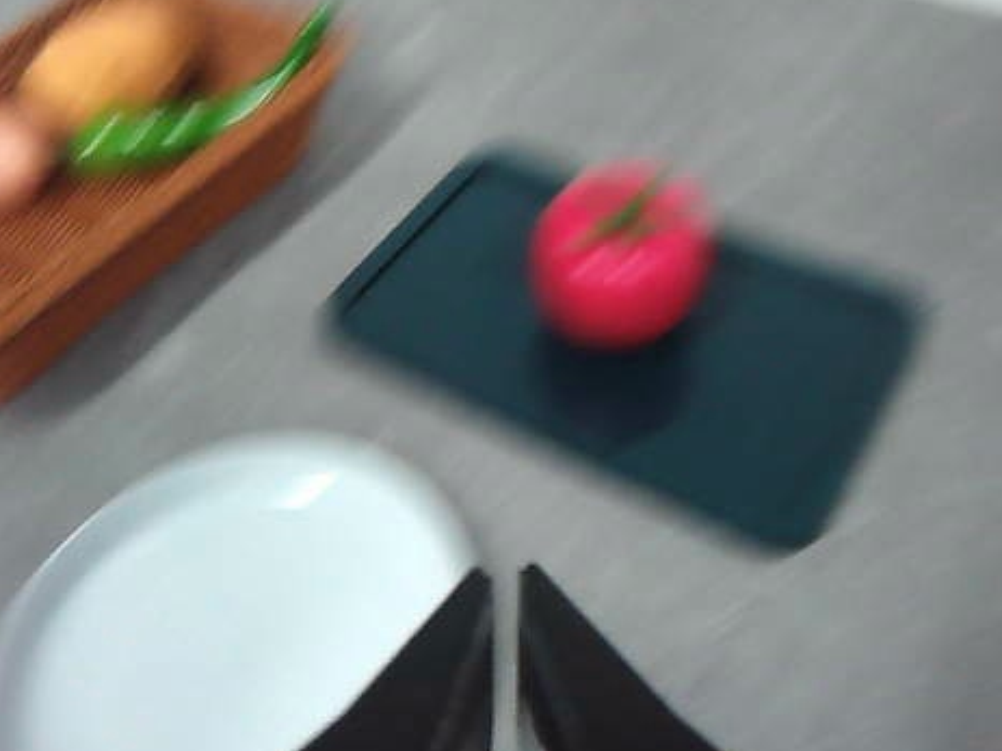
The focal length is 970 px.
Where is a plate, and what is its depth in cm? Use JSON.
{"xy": [202, 628], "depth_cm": 39.5}
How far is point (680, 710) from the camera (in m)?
0.364
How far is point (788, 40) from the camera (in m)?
0.635
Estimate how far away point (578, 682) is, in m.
0.091
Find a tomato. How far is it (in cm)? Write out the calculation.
Location: (624, 239)
Opposite edges: (529, 256), (713, 256)
Span in pixels = 713 - 529 = 184 px
Actual span ≈ 8.4 cm
Distance = focal length × actual span / span in pixels = 970 × 8.4 / 184 = 44.3 cm
